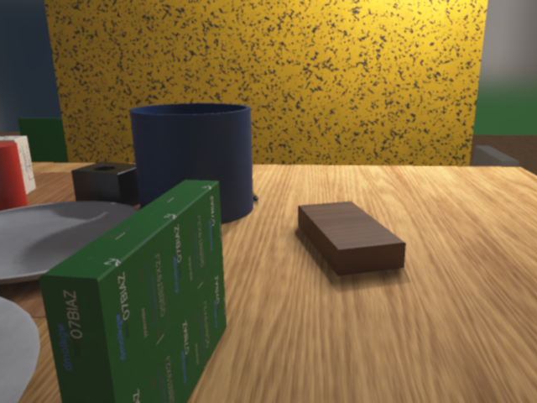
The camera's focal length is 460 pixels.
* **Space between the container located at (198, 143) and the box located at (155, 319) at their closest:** 188 mm
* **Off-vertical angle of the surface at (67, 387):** 0°
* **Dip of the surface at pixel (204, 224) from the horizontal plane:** 90°
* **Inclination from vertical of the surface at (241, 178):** 0°
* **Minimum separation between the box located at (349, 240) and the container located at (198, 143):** 66 mm
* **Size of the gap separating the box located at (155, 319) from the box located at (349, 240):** 110 mm
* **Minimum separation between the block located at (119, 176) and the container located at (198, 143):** 14 mm
